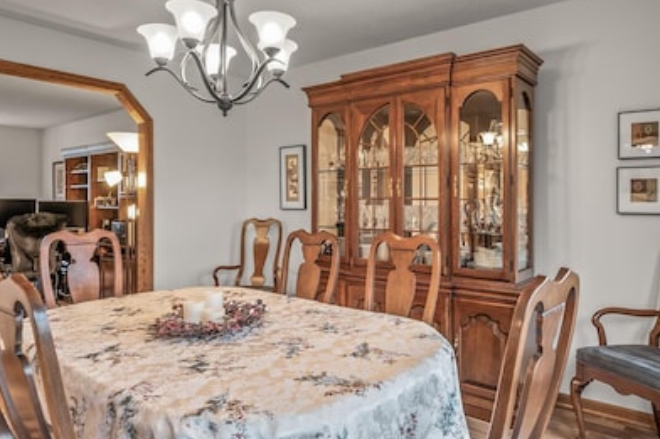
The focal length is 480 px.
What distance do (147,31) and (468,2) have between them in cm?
199

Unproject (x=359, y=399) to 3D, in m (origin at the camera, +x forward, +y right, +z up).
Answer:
(1.23, 0.08, -0.45)

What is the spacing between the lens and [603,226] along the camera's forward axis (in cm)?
289

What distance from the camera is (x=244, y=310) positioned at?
77.4 inches

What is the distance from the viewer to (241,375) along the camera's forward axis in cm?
139

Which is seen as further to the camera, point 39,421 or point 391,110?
point 391,110

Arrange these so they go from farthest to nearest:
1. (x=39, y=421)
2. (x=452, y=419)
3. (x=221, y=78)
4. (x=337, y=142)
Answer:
(x=337, y=142), (x=221, y=78), (x=452, y=419), (x=39, y=421)

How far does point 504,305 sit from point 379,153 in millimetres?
1304

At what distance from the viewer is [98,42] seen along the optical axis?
3606 mm

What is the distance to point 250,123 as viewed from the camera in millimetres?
4675

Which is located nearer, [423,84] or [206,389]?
[206,389]

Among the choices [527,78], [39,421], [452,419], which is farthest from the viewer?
[527,78]

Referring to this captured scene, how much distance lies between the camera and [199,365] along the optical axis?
58.0 inches

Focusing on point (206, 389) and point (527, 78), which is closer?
point (206, 389)

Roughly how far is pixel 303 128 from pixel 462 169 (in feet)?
5.62

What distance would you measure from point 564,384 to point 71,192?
7.33 metres

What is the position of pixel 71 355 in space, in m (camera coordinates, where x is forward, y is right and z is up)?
(1.59, -0.83, -0.43)

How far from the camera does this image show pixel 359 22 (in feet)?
10.9

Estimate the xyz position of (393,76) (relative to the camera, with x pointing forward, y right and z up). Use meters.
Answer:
(3.20, 0.43, 0.96)

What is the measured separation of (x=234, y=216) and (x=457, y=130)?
94.3 inches

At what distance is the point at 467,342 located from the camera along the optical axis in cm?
299

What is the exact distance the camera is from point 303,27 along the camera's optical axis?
3414mm

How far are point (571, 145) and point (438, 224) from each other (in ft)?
3.17
